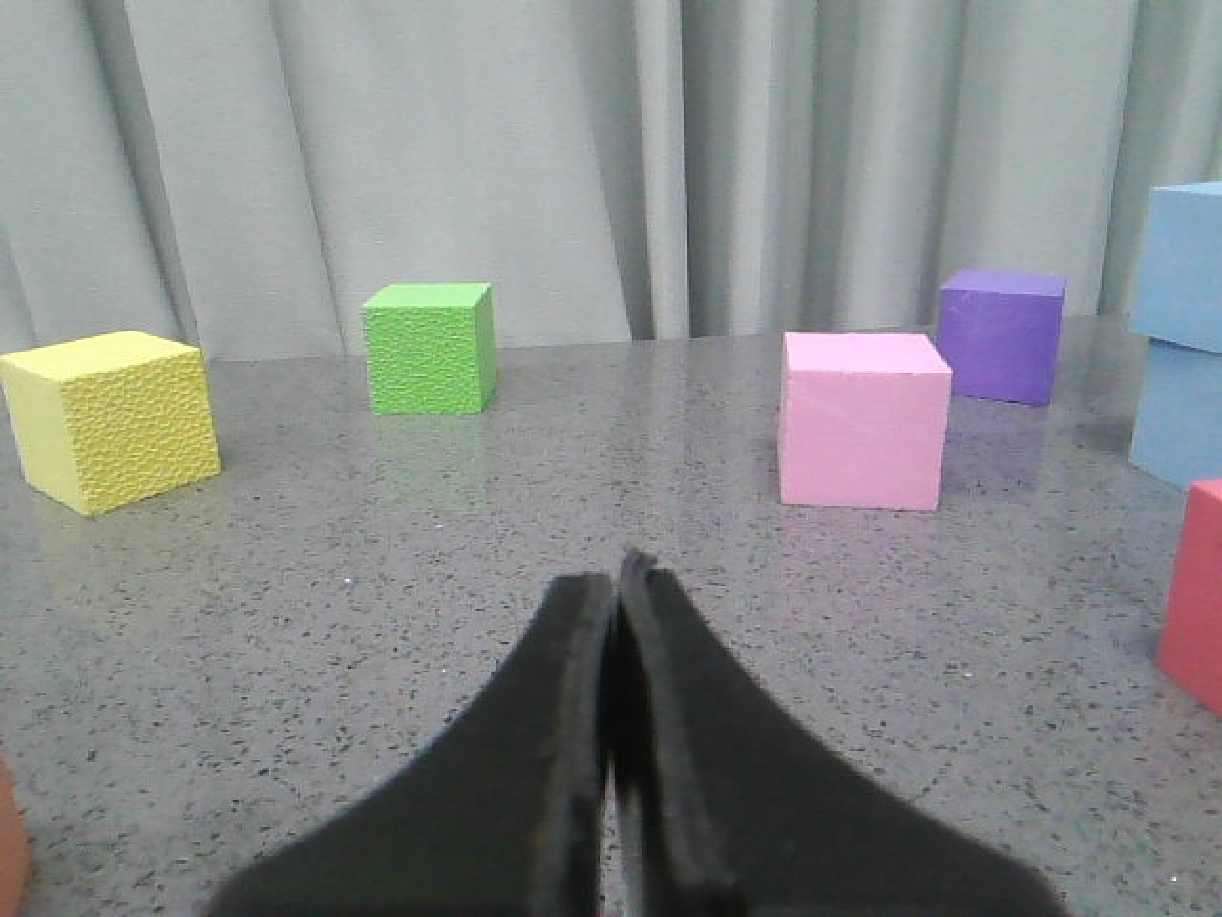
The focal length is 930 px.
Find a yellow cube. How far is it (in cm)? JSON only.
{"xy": [113, 421], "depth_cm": 39.3}
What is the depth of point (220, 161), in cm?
57.9
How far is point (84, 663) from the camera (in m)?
0.292
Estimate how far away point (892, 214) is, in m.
0.665
